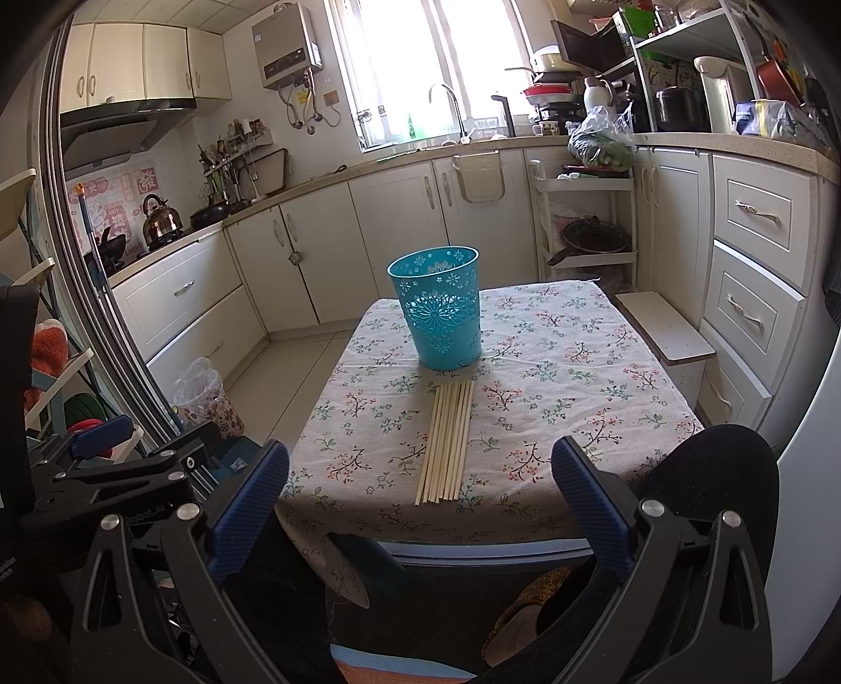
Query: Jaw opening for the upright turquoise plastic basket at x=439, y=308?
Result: Roughly 11.1 cm.
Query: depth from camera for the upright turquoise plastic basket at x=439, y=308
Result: Roughly 42.5 cm.
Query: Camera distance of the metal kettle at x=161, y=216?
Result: Roughly 116.3 cm.
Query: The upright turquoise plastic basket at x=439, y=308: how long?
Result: Roughly 19.7 cm.
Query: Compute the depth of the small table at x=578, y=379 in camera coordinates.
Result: Roughly 39.9 cm.
